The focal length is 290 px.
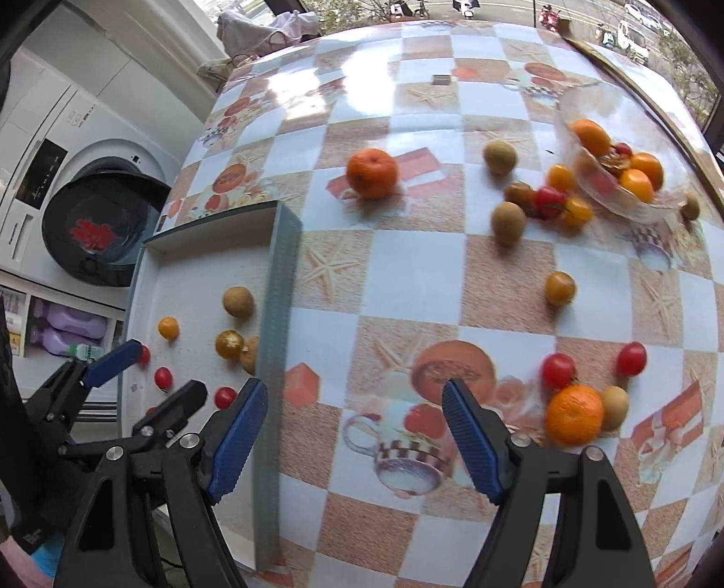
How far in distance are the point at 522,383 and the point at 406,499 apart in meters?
0.104

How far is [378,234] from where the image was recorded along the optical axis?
203 millimetres

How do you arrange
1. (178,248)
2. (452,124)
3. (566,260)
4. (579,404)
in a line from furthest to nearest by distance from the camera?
(178,248) > (452,124) > (566,260) > (579,404)

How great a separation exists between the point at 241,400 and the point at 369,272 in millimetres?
128

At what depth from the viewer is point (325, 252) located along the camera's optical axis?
0.214 metres

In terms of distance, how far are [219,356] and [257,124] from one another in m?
0.285

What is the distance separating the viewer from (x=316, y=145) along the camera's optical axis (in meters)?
0.251

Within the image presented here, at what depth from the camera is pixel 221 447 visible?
68mm

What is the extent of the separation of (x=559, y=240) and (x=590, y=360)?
0.084 m

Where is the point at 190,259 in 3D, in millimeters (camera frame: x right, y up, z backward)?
(-181, 39, -261)

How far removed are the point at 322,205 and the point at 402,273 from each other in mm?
92

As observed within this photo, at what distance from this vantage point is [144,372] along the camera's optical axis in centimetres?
24.7

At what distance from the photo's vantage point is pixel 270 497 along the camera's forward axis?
6.27 inches

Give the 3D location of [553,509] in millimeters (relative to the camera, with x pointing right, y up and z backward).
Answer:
(128, -138, -113)

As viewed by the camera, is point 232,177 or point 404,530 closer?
point 404,530

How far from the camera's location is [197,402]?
136 mm

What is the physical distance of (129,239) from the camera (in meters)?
0.733

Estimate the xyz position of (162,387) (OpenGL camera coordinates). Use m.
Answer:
(-0.192, -0.087, -0.213)

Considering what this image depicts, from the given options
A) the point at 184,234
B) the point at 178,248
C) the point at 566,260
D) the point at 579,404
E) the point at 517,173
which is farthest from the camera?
the point at 178,248

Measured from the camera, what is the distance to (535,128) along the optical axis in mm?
186

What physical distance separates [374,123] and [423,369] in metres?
0.222

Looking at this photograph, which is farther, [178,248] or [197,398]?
[178,248]
